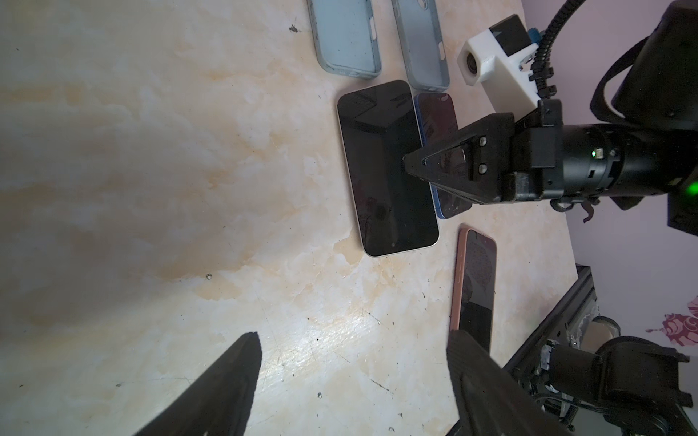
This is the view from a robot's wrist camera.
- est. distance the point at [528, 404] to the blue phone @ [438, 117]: 30.1 cm
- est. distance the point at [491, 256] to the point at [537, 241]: 18.0 cm
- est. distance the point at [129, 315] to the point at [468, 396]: 17.8 cm
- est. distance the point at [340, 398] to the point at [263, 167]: 19.2 cm
